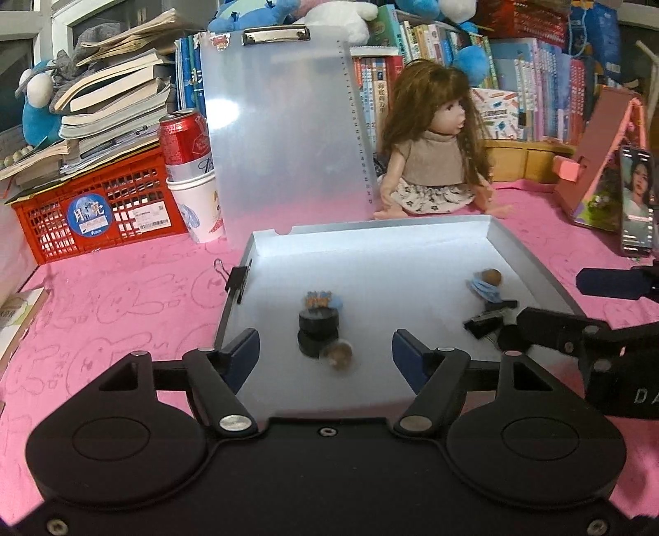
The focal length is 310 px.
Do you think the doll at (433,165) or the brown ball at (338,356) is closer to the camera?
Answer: the brown ball
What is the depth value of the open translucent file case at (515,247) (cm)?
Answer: 30.4cm
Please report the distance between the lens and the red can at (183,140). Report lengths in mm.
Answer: 328mm
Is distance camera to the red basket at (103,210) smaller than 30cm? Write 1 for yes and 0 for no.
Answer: 0
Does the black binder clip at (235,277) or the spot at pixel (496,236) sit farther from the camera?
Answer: the spot at pixel (496,236)
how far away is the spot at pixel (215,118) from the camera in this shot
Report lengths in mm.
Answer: 367mm
